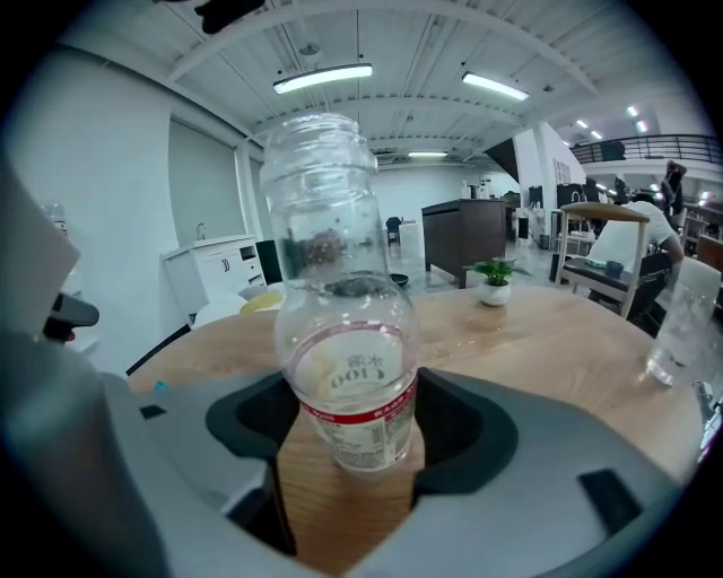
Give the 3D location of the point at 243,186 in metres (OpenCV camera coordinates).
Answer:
(-2.035, -1.739, 2.427)

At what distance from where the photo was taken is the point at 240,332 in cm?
31.3

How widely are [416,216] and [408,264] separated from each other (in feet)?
10.472

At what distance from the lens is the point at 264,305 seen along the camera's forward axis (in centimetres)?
104.0

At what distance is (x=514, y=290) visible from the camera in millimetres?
305

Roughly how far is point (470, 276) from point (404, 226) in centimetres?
210.1

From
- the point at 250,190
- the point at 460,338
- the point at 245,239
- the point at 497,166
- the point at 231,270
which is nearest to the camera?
the point at 460,338

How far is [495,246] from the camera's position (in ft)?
3.825

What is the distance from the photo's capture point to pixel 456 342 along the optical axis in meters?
0.209

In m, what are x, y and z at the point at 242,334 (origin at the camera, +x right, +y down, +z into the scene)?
(-0.240, 0.103, 0.304)

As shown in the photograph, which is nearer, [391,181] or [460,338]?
[460,338]

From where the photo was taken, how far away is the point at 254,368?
21.0 centimetres

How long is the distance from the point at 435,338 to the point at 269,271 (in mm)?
2771

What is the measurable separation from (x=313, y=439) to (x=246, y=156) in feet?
12.817

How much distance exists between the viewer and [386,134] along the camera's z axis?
3.354 m

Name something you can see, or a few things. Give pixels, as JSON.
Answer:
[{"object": "clear plastic bottle", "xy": [345, 374]}]

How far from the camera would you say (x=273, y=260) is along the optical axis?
2.461 m

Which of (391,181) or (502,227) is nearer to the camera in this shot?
(502,227)
